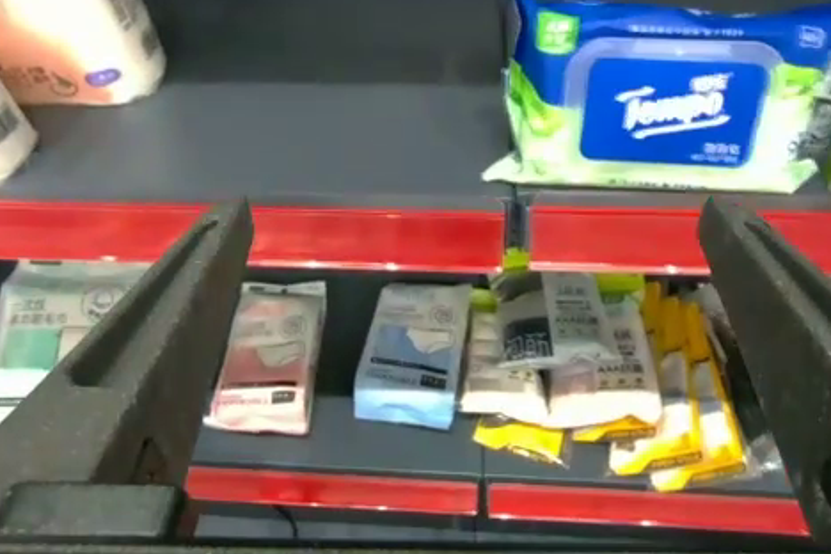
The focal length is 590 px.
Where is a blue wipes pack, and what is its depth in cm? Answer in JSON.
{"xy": [670, 87], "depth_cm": 31.8}
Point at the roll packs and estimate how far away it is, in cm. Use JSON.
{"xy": [15, 25], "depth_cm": 40.9}
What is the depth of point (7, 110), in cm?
38.9
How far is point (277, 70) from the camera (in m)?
0.49
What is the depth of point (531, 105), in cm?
34.2
